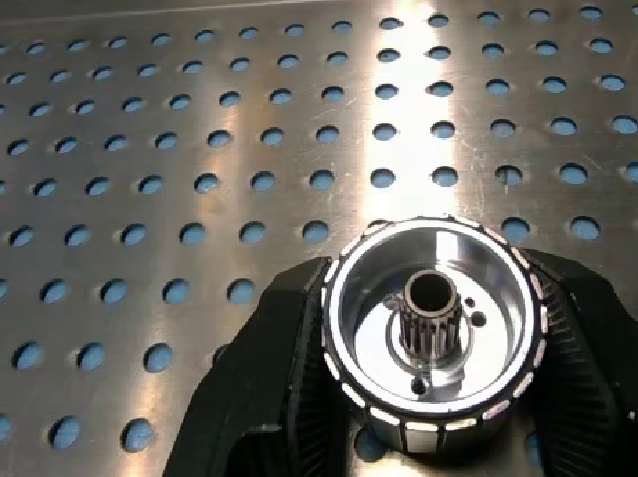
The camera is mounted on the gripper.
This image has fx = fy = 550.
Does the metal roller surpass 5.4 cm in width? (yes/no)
No.
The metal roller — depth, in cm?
8.7 cm.
